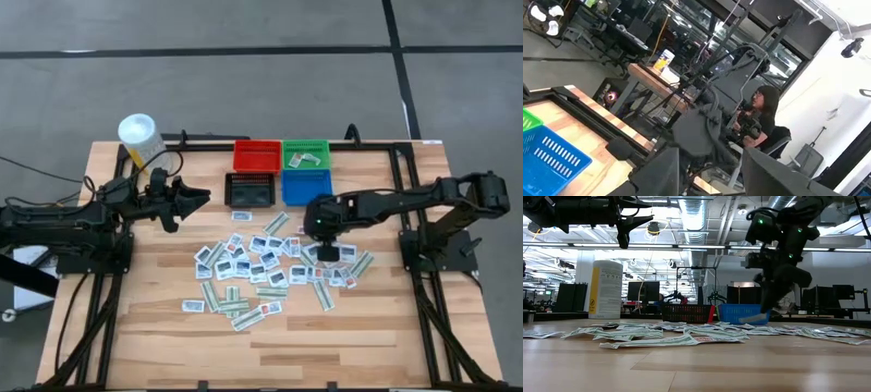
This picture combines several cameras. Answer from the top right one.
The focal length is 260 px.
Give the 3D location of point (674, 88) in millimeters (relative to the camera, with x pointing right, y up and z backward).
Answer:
(-176, 72, -2013)

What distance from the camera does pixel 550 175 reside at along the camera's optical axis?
1.434 feet

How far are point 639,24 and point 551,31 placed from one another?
1251 millimetres

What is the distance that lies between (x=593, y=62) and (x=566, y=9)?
3.320 feet

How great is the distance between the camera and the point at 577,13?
4111 mm

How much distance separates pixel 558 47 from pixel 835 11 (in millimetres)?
4091

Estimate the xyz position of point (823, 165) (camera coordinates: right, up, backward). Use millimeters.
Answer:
(1732, -937, -3591)

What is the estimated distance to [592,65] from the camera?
4302mm

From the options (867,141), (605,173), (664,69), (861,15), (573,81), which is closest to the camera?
(605,173)

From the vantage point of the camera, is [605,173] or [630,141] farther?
[630,141]

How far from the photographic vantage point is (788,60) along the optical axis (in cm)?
417.2

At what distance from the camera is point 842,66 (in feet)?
12.35

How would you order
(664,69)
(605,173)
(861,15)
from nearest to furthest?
(605,173), (664,69), (861,15)

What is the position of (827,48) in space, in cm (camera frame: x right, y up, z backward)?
(186.7, 69.9, -384.4)

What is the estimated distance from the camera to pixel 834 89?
12.289 feet

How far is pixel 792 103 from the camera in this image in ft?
12.72

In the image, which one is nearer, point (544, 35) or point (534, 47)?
point (534, 47)

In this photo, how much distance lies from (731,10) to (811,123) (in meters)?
1.99

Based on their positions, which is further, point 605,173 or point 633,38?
point 633,38

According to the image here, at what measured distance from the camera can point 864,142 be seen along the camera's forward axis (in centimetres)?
64.2

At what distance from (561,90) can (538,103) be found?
0.10m

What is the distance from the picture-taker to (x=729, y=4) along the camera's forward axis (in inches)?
153.11

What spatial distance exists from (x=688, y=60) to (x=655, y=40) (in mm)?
589
